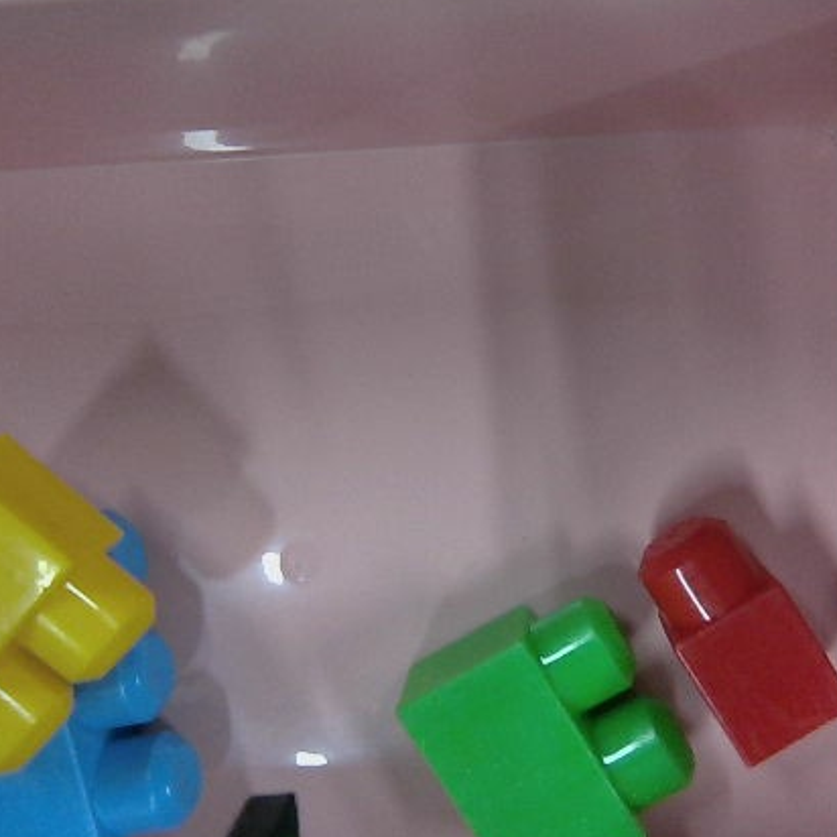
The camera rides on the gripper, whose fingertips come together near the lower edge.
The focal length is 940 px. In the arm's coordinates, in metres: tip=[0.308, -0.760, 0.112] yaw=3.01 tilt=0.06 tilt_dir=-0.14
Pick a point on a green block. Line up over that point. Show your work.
Green block: at (549, 756)
Spot straight below the gripper: (579, 679)
Offset right in the picture ≈ -0.008 m
Offset up in the picture ≈ -0.019 m
Picture right, in the arm's axes = (cos(yaw), sin(yaw)) = (cos(3.01), sin(3.01)) = (-0.991, 0.131)
Picture up, in the arm's axes = (-sin(yaw), cos(yaw)) = (-0.131, -0.991)
Move = offset right × picture right + offset up × picture up = -0.008 × (-0.991, 0.131) + (-0.019) × (-0.131, -0.991) = (0.010, 0.018) m
Target = tip + move = (0.308, -0.760) + (0.010, 0.018) = (0.318, -0.742) m
Length of the move = √(0.010² + 0.018²) = 0.021 m
Already lined up (within 0.02 m)? 0.021 ≥ 0.02, so no
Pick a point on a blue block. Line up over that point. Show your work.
Blue block: at (110, 781)
Spot straight below the gripper: (579, 679)
Offset right in the picture ≈ -0.121 m
Offset up in the picture ≈ -0.027 m
Picture right, in the arm's axes = (cos(yaw), sin(yaw)) = (cos(3.01), sin(3.01)) = (-0.991, 0.131)
Picture up, in the arm's axes = (-sin(yaw), cos(yaw)) = (-0.131, -0.991)
Move = offset right × picture right + offset up × picture up = -0.121 × (-0.991, 0.131) + (-0.027) × (-0.131, -0.991) = (0.123, 0.011) m
Target = tip + move = (0.308, -0.760) + (0.123, 0.011) = (0.431, -0.749) m
Length of the move = √(0.123² + 0.011²) = 0.123 m
Already lined up (within 0.02 m)? 0.123 ≥ 0.02, so no
